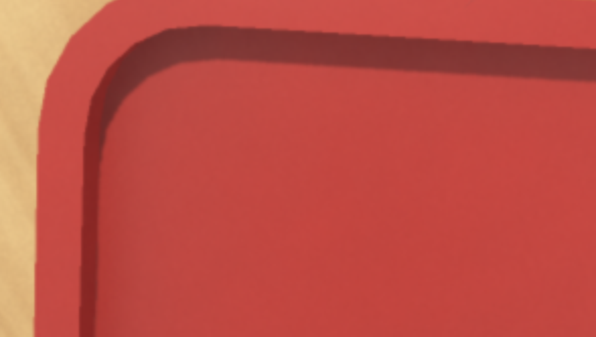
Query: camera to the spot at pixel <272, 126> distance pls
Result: Approx. 191 mm.
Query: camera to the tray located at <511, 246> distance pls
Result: Approx. 193 mm.
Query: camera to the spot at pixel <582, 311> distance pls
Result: Approx. 194 mm.
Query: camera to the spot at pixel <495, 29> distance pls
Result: Approx. 175 mm.
